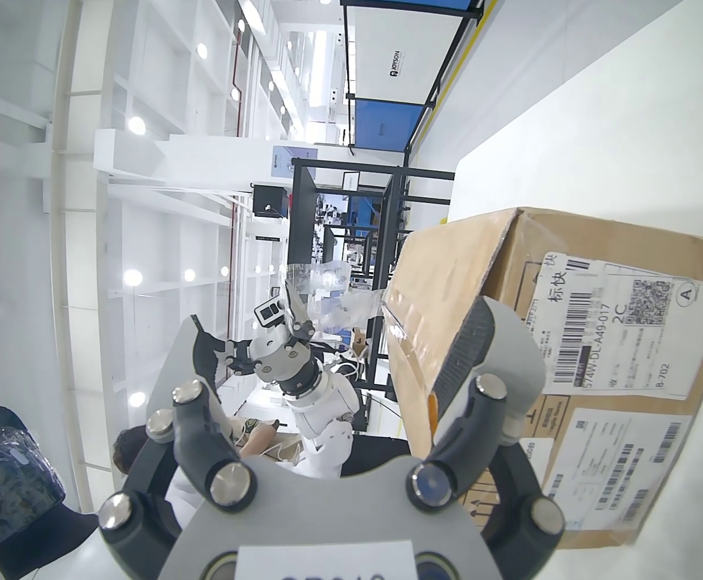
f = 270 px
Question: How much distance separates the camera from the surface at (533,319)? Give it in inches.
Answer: Roughly 6.1 inches.

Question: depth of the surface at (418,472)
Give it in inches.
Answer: Roughly 2.3 inches.

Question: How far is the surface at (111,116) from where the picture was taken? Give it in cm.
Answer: Roughly 292.3 centimeters.

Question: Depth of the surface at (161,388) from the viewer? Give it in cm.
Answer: Roughly 8.3 centimeters.

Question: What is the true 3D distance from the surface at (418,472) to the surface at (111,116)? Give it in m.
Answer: Roughly 4.601 meters.

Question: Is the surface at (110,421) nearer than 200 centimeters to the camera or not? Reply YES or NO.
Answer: NO.

